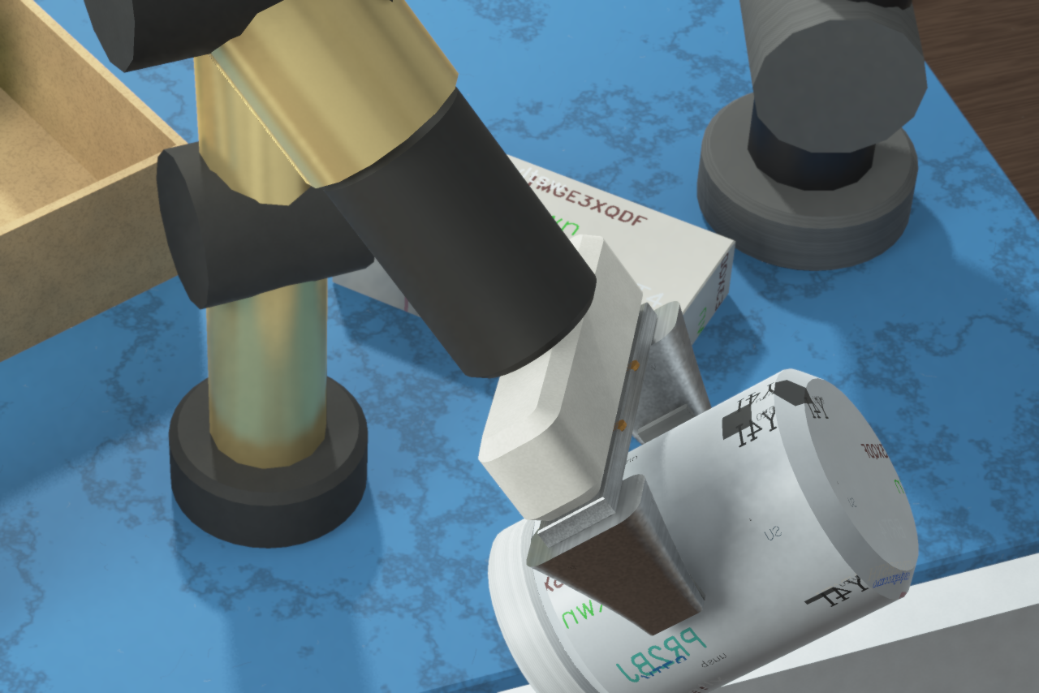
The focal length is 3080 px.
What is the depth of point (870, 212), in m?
1.451
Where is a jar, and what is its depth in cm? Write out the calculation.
Position in the image: (747, 535)
Edge pixels: (644, 444), (756, 669)
Size in pixels = sqrt((756 - 644)^2 + (669 - 444)^2) = 251 px
True size ≈ 7.1 cm
Distance = focal length * true size / size in pixels = 3080 * 7.1 / 251 = 87.1 cm
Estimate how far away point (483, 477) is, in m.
1.363
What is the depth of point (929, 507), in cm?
136.3
